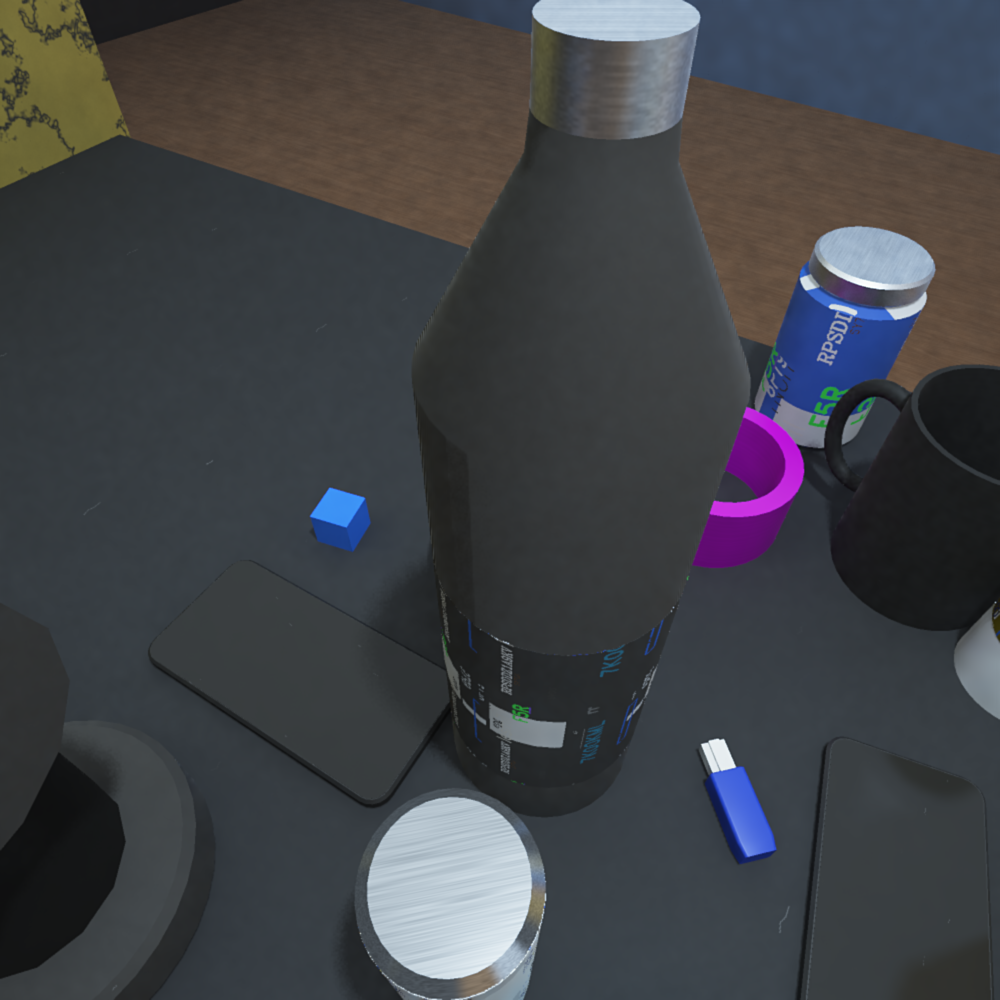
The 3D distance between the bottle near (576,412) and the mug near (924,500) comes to 0.274 metres.
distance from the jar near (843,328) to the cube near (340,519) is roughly 0.314 metres
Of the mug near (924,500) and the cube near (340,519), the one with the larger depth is the cube.
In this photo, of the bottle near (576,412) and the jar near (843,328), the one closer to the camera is the bottle.
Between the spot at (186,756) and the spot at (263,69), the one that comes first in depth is the spot at (186,756).
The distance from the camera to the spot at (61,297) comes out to 0.612 metres.
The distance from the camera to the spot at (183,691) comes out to 0.378 metres.
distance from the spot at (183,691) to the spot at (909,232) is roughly 2.346 metres
